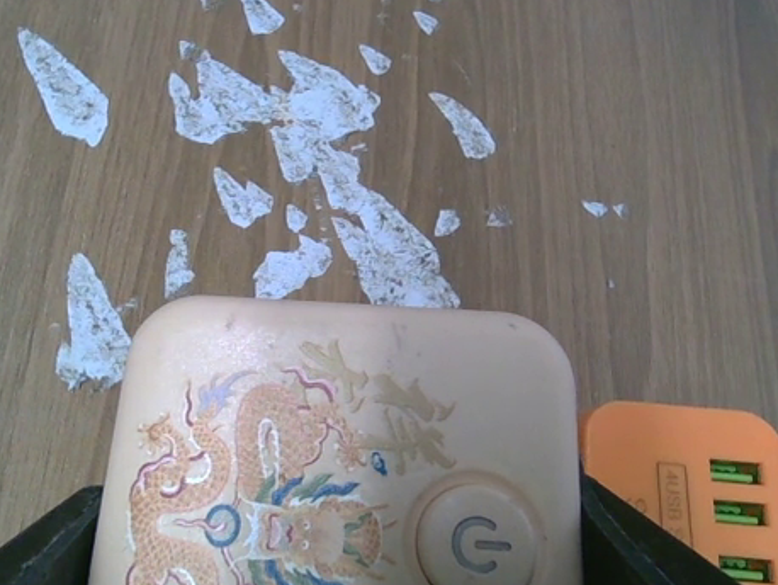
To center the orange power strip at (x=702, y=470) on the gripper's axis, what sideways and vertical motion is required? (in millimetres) Move the gripper 88 millimetres right and 36 millimetres down.
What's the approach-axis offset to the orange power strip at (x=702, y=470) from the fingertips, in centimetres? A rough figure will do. About 5 centimetres.
